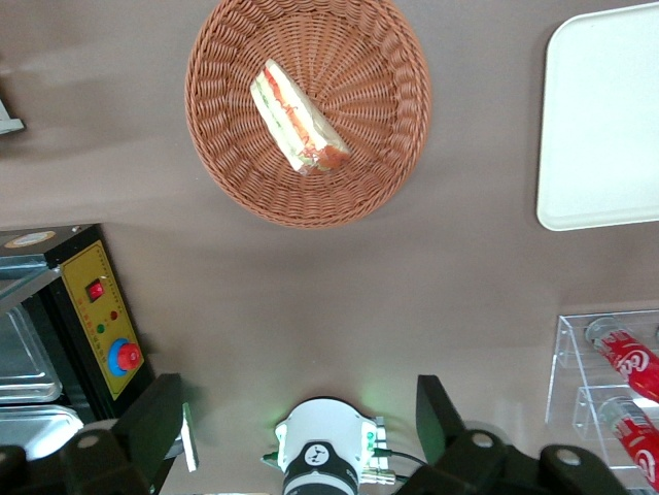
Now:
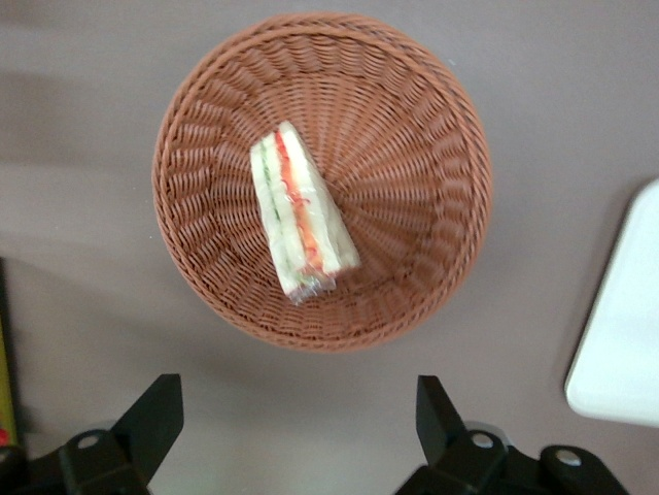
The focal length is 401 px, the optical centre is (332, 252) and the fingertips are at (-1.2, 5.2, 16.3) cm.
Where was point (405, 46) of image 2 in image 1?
out of view
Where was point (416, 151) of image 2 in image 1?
[368, 55]
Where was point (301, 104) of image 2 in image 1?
[276, 44]
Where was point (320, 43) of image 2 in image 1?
out of view
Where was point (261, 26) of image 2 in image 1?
out of view
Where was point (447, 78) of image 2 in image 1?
out of view
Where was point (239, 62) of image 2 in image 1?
[225, 24]
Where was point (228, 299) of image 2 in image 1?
[262, 204]
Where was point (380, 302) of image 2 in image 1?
[373, 179]
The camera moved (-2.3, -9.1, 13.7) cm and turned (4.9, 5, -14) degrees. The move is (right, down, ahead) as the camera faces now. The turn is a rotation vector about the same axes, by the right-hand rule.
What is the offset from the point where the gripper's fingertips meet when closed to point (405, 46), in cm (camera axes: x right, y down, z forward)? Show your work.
Same point in image 1: out of view, so can't triangulate
Estimated depth: about 29.8 cm
Right of the camera = (x - centre x) * depth / focal length = (405 - 332) * 29.8 / 401 = 5.4 cm
Down from the camera = (y - centre y) * depth / focal length = (46 - 252) * 29.8 / 401 = -15.3 cm
Offset = (right, down, depth) - fingertips = (5.4, -15.3, 29.8) - (-1.2, 5.2, 16.3) = (6.6, -20.5, 13.5) cm
If I closed now, would that point be between the fingertips? no
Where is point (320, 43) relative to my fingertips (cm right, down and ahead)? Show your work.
Same point in image 1: out of view, so can't triangulate
Estimated depth: about 31.2 cm
Right of the camera = (x - centre x) * depth / focal length = (320 - 332) * 31.2 / 401 = -0.9 cm
Down from the camera = (y - centre y) * depth / focal length = (43 - 252) * 31.2 / 401 = -16.3 cm
Offset = (right, down, depth) - fingertips = (-0.9, -16.3, 31.2) - (-1.2, 5.2, 16.3) = (0.3, -21.5, 14.9) cm
If I closed now, would that point be between the fingertips? no
